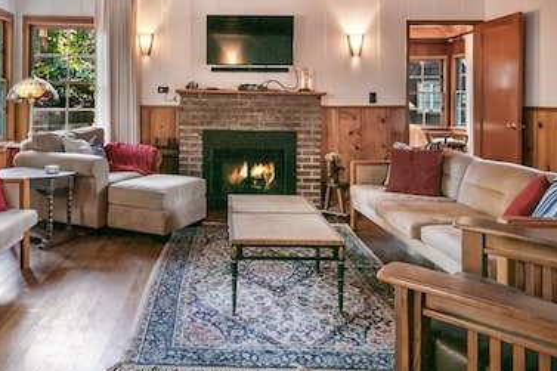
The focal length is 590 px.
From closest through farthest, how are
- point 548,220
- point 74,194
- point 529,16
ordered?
point 548,220, point 74,194, point 529,16

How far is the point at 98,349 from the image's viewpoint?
8.80ft

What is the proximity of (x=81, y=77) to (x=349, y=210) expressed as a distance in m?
3.42

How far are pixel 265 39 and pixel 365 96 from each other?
134 cm

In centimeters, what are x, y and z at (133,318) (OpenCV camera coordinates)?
(-78, 72, 312)

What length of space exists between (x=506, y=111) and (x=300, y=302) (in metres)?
3.98

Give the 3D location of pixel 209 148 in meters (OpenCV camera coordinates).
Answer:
(-0.79, -0.42, 6.70)

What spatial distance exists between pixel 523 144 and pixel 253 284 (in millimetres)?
3822

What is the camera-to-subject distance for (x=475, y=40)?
282 inches

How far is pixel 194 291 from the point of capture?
365 cm

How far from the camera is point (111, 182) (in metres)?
5.26

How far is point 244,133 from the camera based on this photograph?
6705mm

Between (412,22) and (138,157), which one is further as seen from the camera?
(412,22)

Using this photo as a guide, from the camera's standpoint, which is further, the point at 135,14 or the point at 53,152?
the point at 135,14

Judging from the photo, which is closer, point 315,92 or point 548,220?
point 548,220

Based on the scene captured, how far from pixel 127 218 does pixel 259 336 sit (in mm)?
2514

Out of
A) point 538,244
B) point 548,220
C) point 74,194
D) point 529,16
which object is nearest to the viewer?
point 538,244

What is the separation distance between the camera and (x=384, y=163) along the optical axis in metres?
5.71

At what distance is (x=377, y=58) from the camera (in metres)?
7.07

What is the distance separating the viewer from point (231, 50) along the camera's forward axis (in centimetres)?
678

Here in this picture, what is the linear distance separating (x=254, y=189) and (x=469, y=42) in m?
4.01

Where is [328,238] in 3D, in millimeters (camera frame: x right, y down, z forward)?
(267, 292, 3296)

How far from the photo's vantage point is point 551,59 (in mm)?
5988
